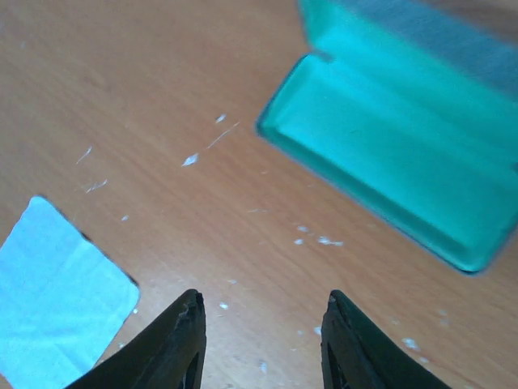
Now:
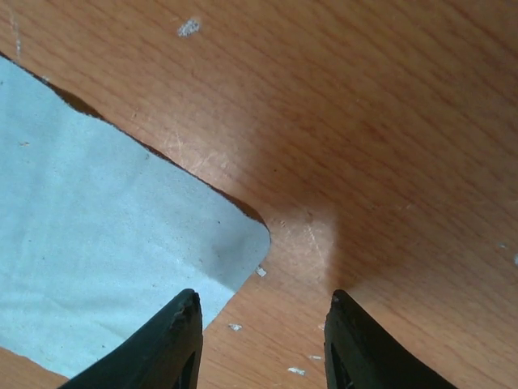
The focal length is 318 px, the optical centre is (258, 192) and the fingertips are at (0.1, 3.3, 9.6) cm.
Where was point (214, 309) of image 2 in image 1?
[113, 333]
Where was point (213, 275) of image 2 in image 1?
[116, 313]
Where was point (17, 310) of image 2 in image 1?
[18, 338]
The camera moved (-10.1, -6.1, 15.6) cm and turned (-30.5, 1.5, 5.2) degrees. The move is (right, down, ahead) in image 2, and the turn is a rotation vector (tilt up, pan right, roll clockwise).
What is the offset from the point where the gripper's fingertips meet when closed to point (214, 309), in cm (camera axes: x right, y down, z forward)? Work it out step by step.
Same point in image 1: (113, 333)
Lens distortion: small
With the camera's turn undone = (113, 333) rotated by (30.5, -1.5, -5.2) degrees = (121, 168)
Shift in y = 168 − 309 = -141 px
Pixels from centre = 168 − 192 = -24 px
Depth = (focal length × move down − pixels from centre × move ahead) ÷ shift = (318 × (-6.1) − (-24) × 15.6) ÷ (-141) = (-1939.8 − (-374.4)) ÷ (-141) = -1565.4 ÷ (-141) = 11.1 cm
Right of the camera = (x − centre x) × depth ÷ focal length = (214 − 258) × 11.1 ÷ 318 = -1.5 cm
Down from the camera = (y − centre y) × depth ÷ focal length = (309 − 192) × 11.1 ÷ 318 = 4.1 cm
Offset = (right, down, depth) − fingertips = (-1.5, 4.1, 11.1) − (0.1, 3.3, 9.6) = (-1.6, 0.8, 1.5) cm
Would the fingertips close on that exact spot? maybe
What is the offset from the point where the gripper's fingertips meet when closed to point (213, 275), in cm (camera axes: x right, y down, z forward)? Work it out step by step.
Same point in image 1: (116, 313)
Lens distortion: small
With the camera's turn undone = (116, 313) rotated by (30.5, -1.5, -5.2) degrees = (118, 150)
Shift in y = 150 − 275 = -125 px
Pixels from centre = 150 − 192 = -42 px
Depth = (focal length × move down − pixels from centre × move ahead) ÷ shift = (318 × (-6.1) − (-42) × 15.6) ÷ (-125) = (-1939.8 − (-655.2)) ÷ (-125) = -1284.6 ÷ (-125) = 10.3 cm
Right of the camera = (x − centre x) × depth ÷ focal length = (213 − 258) × 10.3 ÷ 318 = -1.5 cm
Down from the camera = (y − centre y) × depth ÷ focal length = (275 − 192) × 10.3 ÷ 318 = 2.7 cm
Offset = (right, down, depth) − fingertips = (-1.5, 2.7, 10.3) − (0.1, 3.3, 9.6) = (-1.6, -0.6, 0.7) cm
Would the fingertips close on that exact spot? maybe
